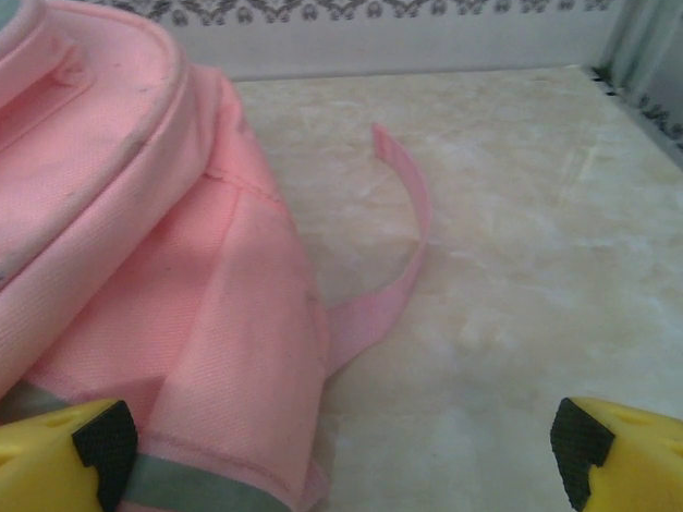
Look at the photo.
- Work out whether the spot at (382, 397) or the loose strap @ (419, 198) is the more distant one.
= loose strap @ (419, 198)
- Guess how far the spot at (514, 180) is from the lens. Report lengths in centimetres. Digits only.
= 28.2
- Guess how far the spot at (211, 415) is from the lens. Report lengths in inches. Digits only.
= 3.8
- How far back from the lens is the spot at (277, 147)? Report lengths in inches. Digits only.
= 12.4
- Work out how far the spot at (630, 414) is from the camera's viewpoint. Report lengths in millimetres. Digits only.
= 80
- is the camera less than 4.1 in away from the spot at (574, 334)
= no
